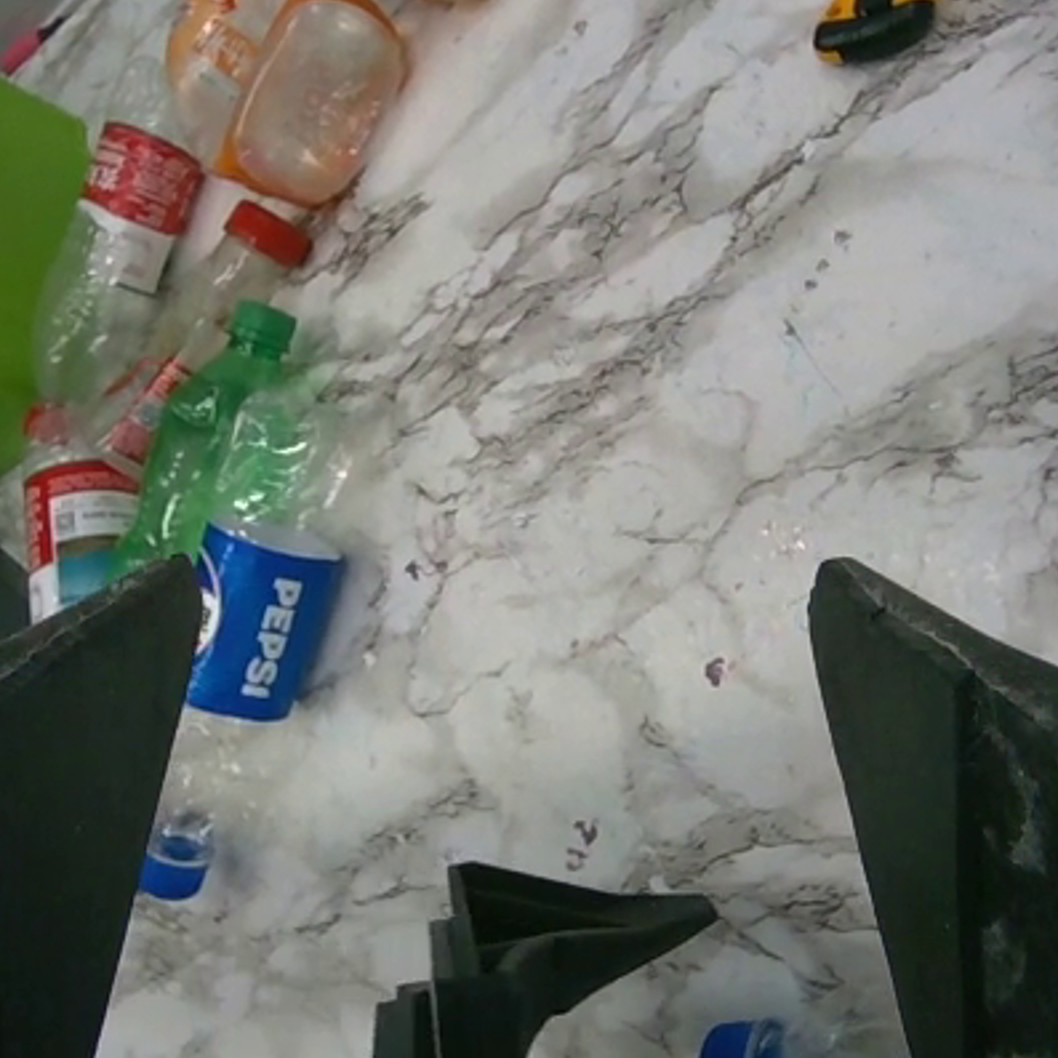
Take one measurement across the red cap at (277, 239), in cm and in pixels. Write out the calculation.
True size ≈ 4.2 cm
Opposite edges: (231, 212), (307, 257)
Size in the image = √((307 − 231)² + (257 − 212)²) = 88 px
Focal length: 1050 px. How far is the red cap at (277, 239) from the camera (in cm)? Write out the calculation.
Distance = focal length × true size / size in the image = 1050 × 4.2 / 88 = 50.1 cm
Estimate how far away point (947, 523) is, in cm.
32.0
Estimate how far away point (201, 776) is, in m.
0.524
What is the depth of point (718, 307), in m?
0.383
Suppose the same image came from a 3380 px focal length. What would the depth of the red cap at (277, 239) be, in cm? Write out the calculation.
Distance = focal length × true size / size in the image = 3380 × 4.2 / 88 = 161.3 cm
